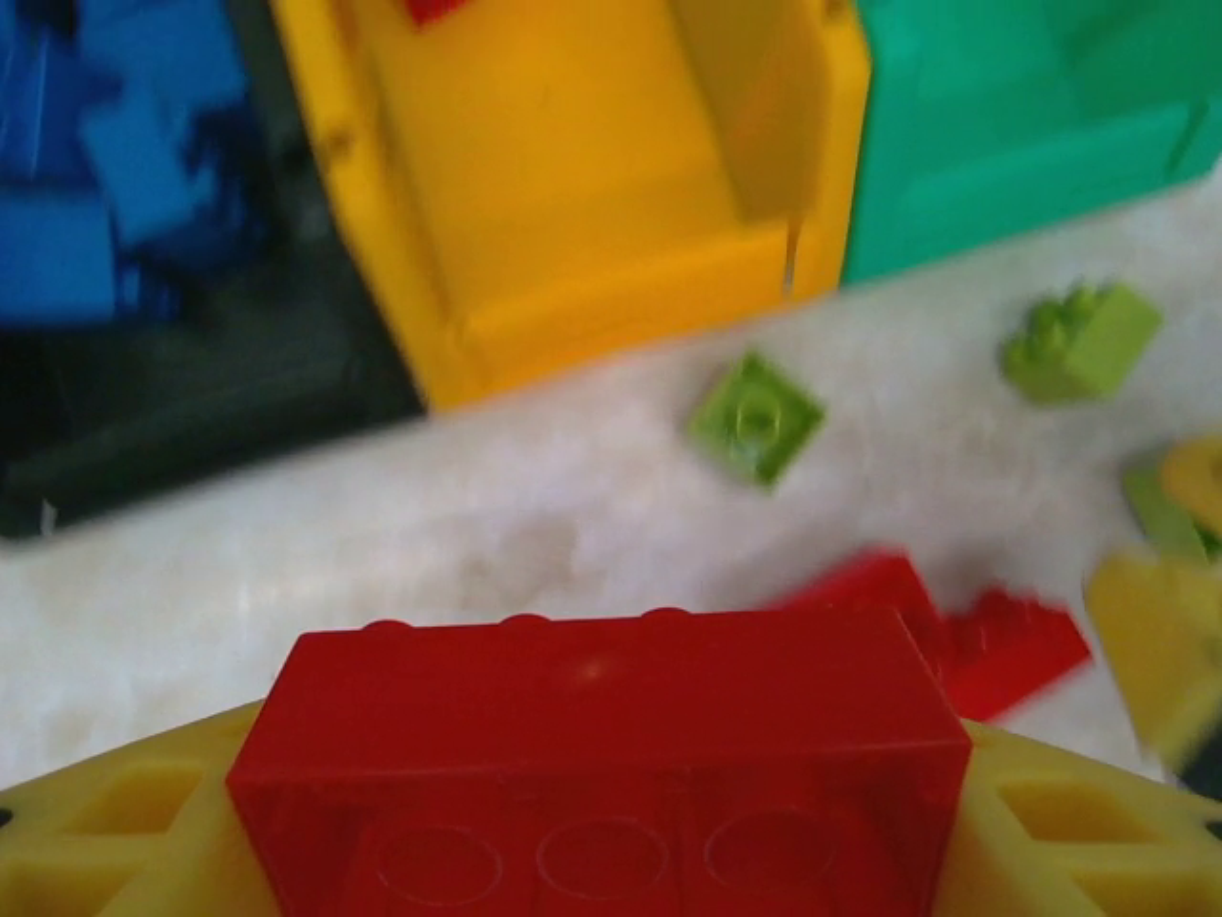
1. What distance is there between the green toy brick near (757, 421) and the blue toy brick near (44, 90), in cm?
They're about 20.4 centimeters apart.
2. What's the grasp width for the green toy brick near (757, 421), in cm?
Something like 3.1 centimeters.
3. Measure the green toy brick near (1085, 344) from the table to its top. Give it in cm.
It's 3.2 centimeters tall.
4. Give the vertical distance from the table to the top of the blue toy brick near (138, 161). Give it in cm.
It reaches 4.3 centimeters.
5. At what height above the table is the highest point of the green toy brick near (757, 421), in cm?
It reaches 2.3 centimeters.
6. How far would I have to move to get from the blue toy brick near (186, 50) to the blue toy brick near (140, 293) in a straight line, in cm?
The distance is about 6.6 centimeters.
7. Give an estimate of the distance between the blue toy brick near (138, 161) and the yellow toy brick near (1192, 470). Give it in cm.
27.8 centimeters
